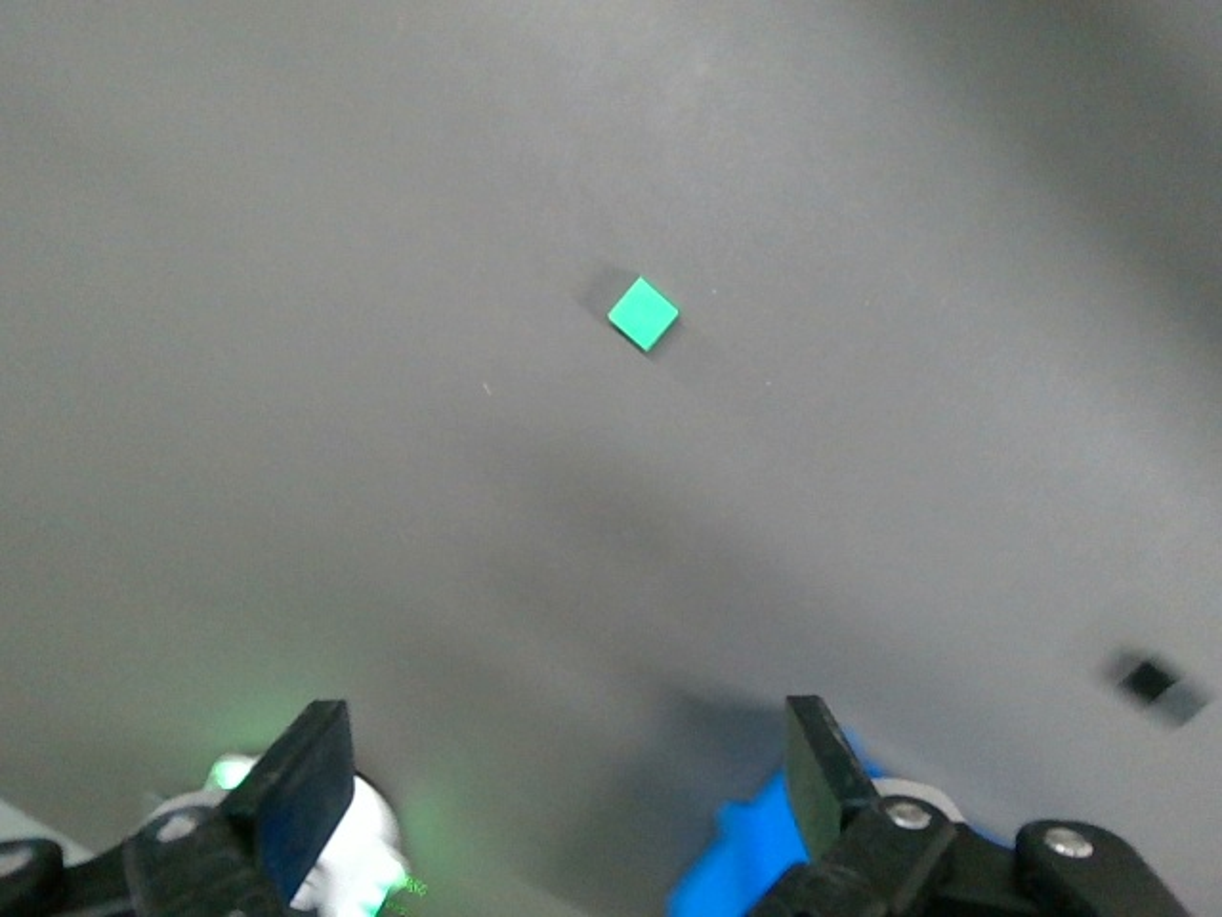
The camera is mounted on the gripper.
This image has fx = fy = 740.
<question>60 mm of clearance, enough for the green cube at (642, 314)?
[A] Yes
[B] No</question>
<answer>A</answer>
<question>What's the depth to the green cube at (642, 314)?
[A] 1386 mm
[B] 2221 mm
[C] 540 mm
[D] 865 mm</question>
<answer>C</answer>
